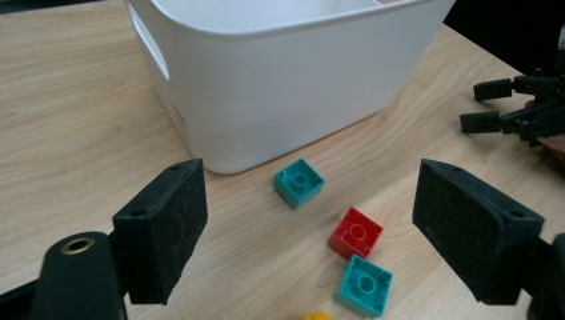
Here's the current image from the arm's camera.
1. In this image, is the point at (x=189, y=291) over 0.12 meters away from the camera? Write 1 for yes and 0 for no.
1
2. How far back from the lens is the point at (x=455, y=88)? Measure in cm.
About 40.4 centimeters.
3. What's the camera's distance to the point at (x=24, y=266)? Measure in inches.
About 7.9 inches.
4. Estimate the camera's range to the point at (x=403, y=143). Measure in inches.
About 12.8 inches.
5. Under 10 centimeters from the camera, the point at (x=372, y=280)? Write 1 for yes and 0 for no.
0
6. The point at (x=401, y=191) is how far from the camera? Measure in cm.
About 28.5 centimeters.
